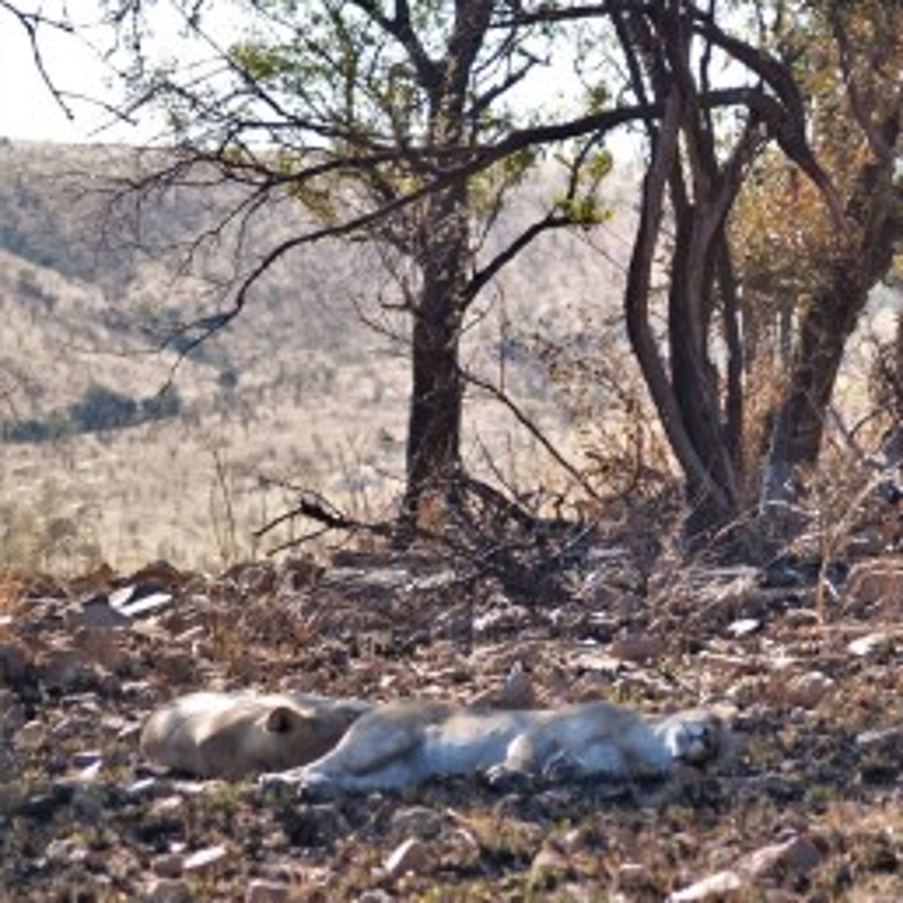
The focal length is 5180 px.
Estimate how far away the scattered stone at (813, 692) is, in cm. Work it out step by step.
Edge pixels: (785, 687), (836, 687)
True span ≈ 19.4 cm
Span in the image = 836 - 785 = 51 px
Distance = focal length · true span / span in the image = 5180 · 19.4 / 51 = 1970.4 cm
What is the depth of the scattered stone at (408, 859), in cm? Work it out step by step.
Edge pixels: (380, 873), (428, 845)
True span ≈ 15.8 cm
Span in the image = √((428 - 380)² + (873 - 845)²) = 56 px
Distance = focal length · true span / span in the image = 5180 · 15.8 / 56 = 1461.5 cm
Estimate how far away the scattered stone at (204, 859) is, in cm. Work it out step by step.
Edge pixels: (181, 868), (227, 848)
True span ≈ 14.6 cm
Span in the image = √((227 - 181)² + (868 - 848)²) = 50 px
Distance = focal length · true span / span in the image = 5180 · 14.6 / 50 = 1512.6 cm
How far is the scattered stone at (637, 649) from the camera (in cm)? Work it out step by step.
Edge pixels: (609, 648), (664, 647)
True span ≈ 23.9 cm
Span in the image = √((664 - 609)² + (648 - 647)²) = 55 px
Distance = focal length · true span / span in the image = 5180 · 23.9 / 55 = 2250.9 cm
